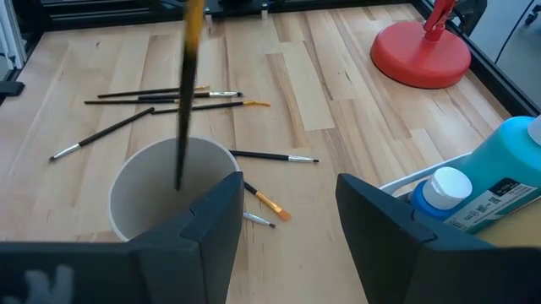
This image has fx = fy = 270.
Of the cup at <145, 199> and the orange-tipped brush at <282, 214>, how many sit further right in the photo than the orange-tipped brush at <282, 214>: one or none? none
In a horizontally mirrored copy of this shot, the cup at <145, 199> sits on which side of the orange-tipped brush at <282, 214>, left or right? right
